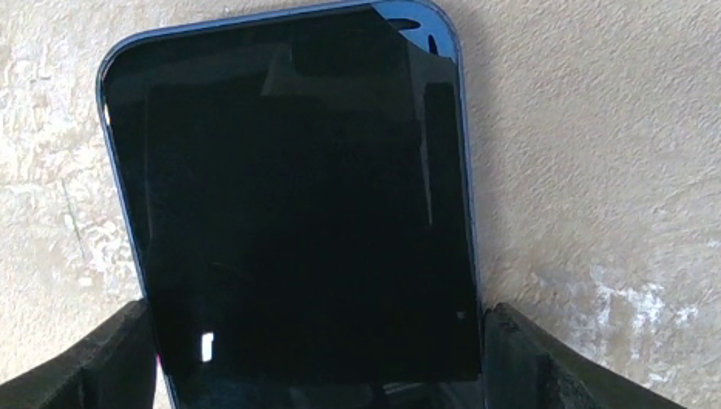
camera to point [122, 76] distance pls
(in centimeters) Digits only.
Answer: 13.0
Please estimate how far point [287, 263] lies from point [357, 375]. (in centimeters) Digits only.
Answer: 3.0
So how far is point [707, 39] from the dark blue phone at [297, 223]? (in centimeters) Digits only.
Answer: 8.6
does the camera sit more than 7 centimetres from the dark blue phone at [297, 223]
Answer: yes
